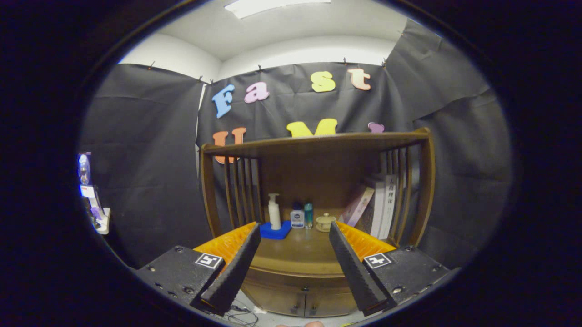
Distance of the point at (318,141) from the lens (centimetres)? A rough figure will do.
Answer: It's about 28 centimetres away.
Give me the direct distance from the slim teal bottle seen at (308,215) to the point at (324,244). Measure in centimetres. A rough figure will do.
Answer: Straight line: 17 centimetres.
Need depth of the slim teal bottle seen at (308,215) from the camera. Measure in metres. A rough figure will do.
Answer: Its depth is about 0.59 metres.
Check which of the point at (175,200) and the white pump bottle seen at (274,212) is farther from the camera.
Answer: The point at (175,200) is farther.
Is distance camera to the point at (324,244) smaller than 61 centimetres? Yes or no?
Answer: Yes.
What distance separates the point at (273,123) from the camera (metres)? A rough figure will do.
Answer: I'd say 0.98 metres.
